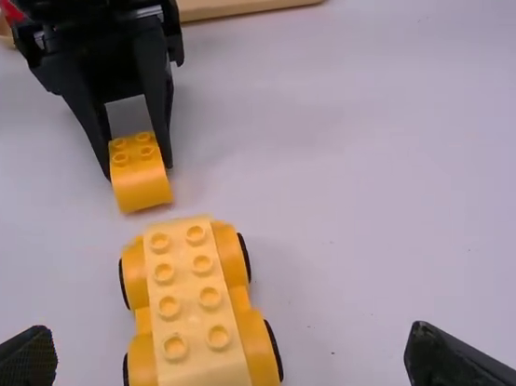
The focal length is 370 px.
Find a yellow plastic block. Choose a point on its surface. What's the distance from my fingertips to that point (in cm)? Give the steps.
Where the fingertips would meet: at (229, 344), depth ≈ 9.5 cm
Yellow plastic block: at (137, 169), depth ≈ 21.3 cm
Ahead = object depth - fingertip depth = 21.3 - 9.5 = 11.8 cm
Right of the fingertips ≈ -5.3 cm
Down from the fingertips ≈ -5.9 cm
Total distance = √(ahead² + right² + down²) = √(11.8² + (-5.3)² + (-5.9)²) = 14.2 cm
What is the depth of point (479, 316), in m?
0.17
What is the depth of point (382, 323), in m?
0.17
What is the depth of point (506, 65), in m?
0.32
